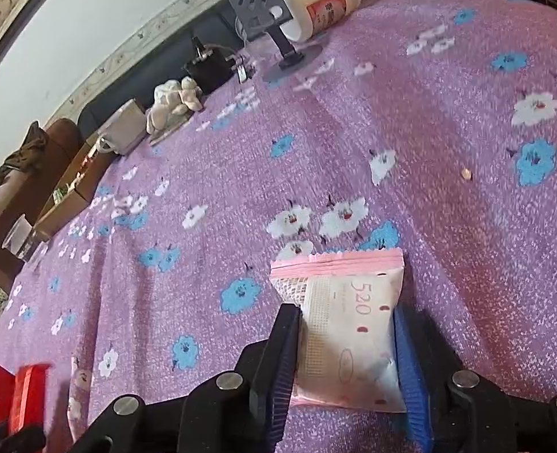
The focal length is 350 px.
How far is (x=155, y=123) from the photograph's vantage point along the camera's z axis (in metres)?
0.48

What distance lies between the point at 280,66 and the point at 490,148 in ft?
1.08

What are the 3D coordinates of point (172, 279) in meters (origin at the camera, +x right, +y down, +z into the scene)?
(-0.073, 0.036, 0.233)

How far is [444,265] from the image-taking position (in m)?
0.12

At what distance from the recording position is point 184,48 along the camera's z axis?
1364 millimetres

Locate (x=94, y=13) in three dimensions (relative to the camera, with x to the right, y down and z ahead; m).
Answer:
(-1.011, -1.063, 1.396)

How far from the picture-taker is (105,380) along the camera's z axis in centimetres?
20.8

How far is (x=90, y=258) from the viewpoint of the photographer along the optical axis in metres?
0.35

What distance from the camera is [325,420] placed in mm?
115

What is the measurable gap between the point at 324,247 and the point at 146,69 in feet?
5.25

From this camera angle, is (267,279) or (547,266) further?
(267,279)

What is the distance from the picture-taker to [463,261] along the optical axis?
116 mm

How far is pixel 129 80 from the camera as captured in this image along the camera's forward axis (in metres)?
1.48

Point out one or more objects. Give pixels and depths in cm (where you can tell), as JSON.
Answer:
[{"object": "red packet", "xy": [31, 393]}, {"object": "phone stand", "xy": [267, 13], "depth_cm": 36.2}]

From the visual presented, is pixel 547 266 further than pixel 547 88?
No

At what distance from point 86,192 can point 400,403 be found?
557 mm

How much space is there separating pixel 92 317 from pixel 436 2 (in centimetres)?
45.0

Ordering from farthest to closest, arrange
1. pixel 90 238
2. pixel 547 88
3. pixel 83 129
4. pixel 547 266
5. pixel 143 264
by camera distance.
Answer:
pixel 83 129 → pixel 90 238 → pixel 143 264 → pixel 547 88 → pixel 547 266
